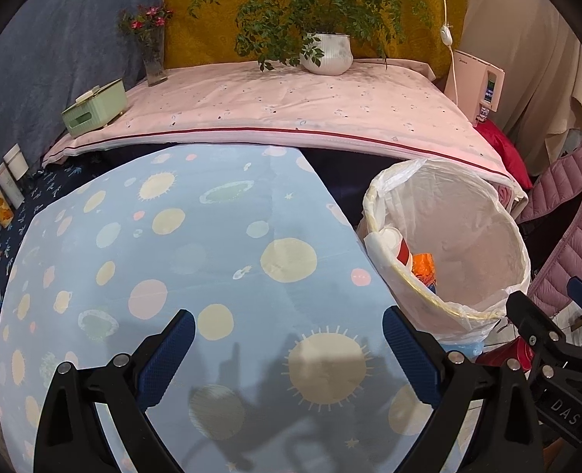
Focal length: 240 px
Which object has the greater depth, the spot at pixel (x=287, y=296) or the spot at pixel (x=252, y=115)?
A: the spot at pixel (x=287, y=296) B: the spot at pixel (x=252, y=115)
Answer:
B
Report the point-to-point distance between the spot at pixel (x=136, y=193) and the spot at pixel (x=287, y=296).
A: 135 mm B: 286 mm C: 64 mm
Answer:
B
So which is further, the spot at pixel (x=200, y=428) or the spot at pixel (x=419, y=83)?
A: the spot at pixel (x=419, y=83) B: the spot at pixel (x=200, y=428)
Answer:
A
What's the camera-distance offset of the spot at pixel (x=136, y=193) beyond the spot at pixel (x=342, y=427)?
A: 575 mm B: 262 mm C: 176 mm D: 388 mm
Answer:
C
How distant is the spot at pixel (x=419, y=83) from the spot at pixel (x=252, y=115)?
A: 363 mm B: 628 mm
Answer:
B
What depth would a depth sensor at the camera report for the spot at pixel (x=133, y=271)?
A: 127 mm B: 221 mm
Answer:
B
